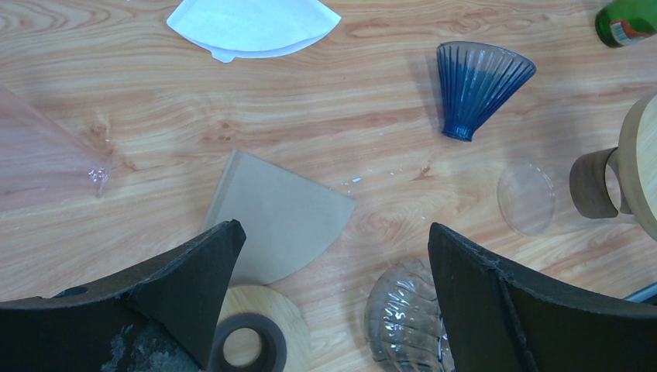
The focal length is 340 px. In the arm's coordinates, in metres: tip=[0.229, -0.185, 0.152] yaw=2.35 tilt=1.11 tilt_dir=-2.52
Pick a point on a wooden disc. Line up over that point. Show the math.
Wooden disc: pixel (637, 142)
Spot straight below the gripper: (280, 240)
Gap right in the image ≈ 0.217 m
Gap up in the image ≈ 0.064 m
Image right, in the arm's axes = (cos(yaw), sin(yaw)) = (cos(2.35), sin(2.35)) = (-0.703, 0.711)
Image up, in the arm's axes = (-sin(yaw), cos(yaw)) = (-0.711, -0.703)
Move = gap right × image right + gap up × image up = 0.217 × (-0.703, 0.711) + 0.064 × (-0.711, -0.703) = (-0.198, 0.109) m
New position = tip + move = (0.229, -0.185) + (-0.198, 0.109) = (0.031, -0.076) m
Length of the move = √((-0.198)² + 0.109²) = 0.226 m
Already lined up (within 0.02 m)? 0.226 ≥ 0.02, so no
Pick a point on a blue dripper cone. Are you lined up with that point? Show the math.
Blue dripper cone: pixel (484, 71)
Spot straight below the gripper: (280, 240)
Gap right in the image ≈ 0.167 m
Gap up in the image ≈ 0.151 m
Image right, in the arm's axes = (cos(yaw), sin(yaw)) = (cos(2.35), sin(2.35)) = (-0.703, 0.711)
Image up, in the arm's axes = (-sin(yaw), cos(yaw)) = (-0.711, -0.703)
Move = gap right × image right + gap up × image up = 0.167 × (-0.703, 0.711) + 0.151 × (-0.711, -0.703) = (-0.225, 0.013) m
New position = tip + move = (0.229, -0.185) + (-0.225, 0.013) = (0.004, -0.172) m
Length of the move = √((-0.225)² + 0.013²) = 0.225 m
Lined up (within 0.02 m)? 0.225 ≥ 0.02, so no
